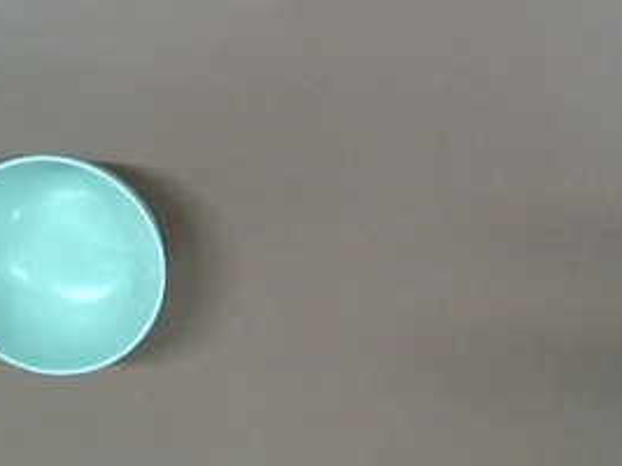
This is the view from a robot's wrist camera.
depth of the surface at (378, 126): 55.7 cm
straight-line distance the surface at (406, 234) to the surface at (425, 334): 6.9 cm
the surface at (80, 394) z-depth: 61.8 cm
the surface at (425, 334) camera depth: 59.1 cm
